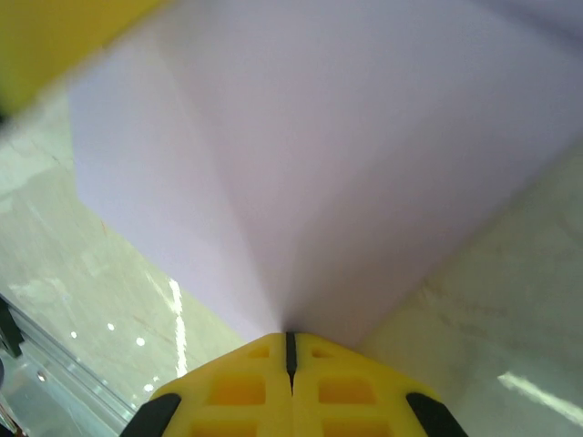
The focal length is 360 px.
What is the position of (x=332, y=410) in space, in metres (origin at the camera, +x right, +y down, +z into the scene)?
(0.007, 0.031, 0.058)

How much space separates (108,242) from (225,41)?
0.293 feet

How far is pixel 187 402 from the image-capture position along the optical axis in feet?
0.197

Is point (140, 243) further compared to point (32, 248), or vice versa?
point (32, 248)

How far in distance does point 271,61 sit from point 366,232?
0.034m

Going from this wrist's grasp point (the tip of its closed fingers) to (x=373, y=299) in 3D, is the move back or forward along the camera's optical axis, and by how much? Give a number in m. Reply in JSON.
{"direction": "back", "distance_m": 0.020}

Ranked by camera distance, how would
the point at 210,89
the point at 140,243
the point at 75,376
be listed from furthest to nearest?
the point at 75,376, the point at 140,243, the point at 210,89

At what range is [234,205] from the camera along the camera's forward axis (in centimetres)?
8.2

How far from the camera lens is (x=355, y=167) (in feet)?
0.201

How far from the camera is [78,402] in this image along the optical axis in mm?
278

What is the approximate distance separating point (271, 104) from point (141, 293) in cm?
9.5

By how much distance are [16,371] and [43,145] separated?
346 millimetres

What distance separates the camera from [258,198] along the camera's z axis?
77mm

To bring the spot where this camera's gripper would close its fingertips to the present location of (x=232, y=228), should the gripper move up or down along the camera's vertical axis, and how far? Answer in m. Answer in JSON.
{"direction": "up", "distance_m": 0.033}

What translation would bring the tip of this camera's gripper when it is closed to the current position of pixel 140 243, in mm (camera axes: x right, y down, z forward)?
(-48, -28, 20)

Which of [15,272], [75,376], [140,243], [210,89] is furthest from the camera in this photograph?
[75,376]

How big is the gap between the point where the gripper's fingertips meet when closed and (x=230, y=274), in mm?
27

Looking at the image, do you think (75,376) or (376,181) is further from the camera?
(75,376)

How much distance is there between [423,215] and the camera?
5.9cm

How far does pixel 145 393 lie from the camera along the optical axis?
0.183m

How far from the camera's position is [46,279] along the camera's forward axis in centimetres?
18.1

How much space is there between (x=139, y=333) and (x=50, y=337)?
13.3cm

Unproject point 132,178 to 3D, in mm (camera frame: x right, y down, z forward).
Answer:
(-43, -11, 98)

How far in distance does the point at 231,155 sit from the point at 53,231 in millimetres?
113

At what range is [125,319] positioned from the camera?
0.149 meters

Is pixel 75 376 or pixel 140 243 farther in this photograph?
pixel 75 376

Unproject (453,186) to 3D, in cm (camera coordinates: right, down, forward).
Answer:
(2.5, -0.5, 5.4)
